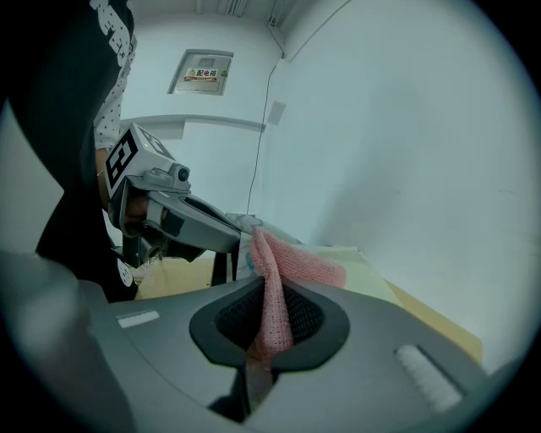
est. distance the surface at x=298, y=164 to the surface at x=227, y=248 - 69 cm
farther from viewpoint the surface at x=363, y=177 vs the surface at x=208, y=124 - the surface at x=208, y=124
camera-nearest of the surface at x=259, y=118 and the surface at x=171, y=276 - the surface at x=171, y=276
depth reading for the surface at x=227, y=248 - 13 cm
